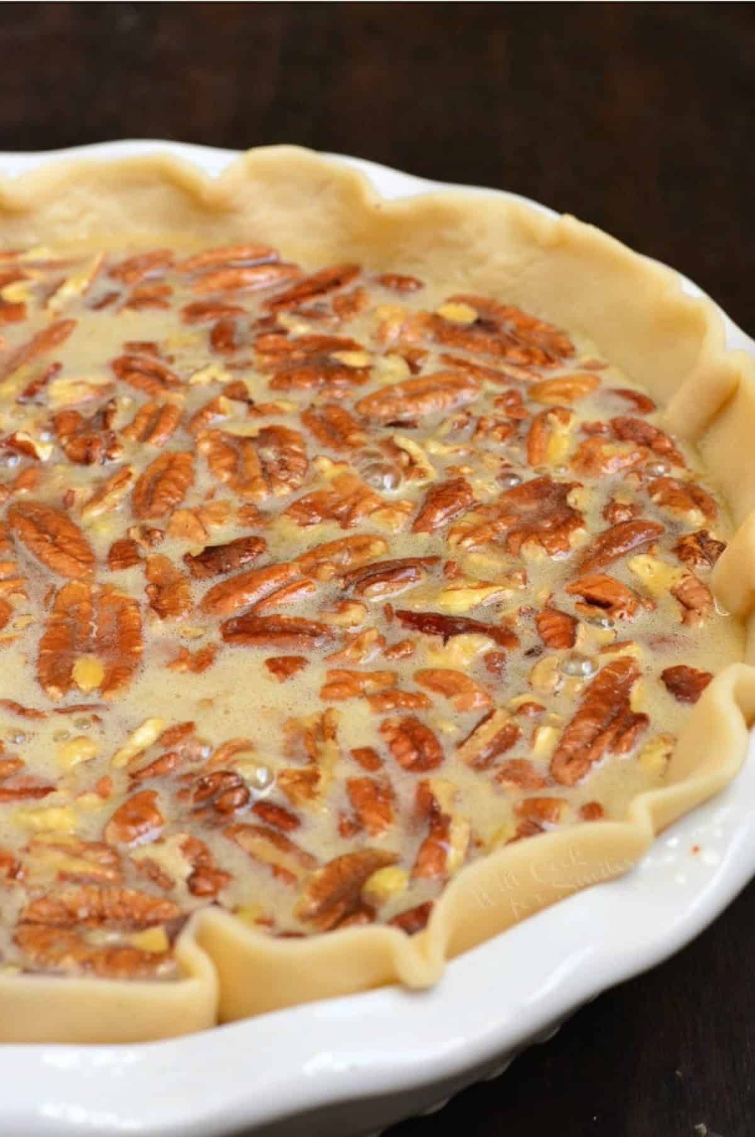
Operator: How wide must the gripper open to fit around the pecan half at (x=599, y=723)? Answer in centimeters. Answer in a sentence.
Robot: Measured across, the pecan half at (x=599, y=723) comes to 1.4 centimetres.
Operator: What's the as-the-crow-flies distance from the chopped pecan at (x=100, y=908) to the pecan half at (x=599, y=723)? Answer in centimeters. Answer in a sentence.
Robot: The chopped pecan at (x=100, y=908) and the pecan half at (x=599, y=723) are 11.3 centimetres apart.
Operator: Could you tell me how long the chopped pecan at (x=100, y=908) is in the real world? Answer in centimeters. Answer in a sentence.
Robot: From one end to the other, the chopped pecan at (x=100, y=908) is roughly 3.0 centimetres.
